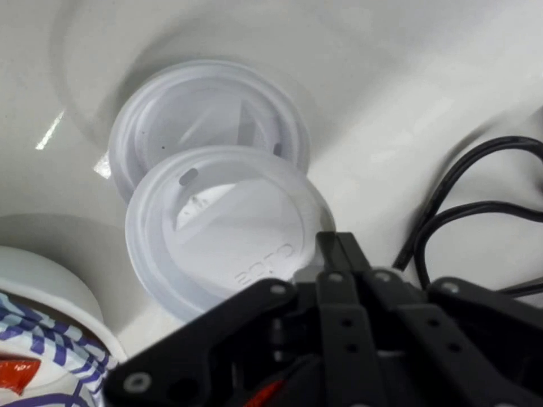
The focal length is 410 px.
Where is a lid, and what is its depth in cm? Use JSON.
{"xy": [229, 213], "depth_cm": 18.2}
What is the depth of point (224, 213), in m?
0.18
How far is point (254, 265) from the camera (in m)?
0.18
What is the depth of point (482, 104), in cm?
23.3
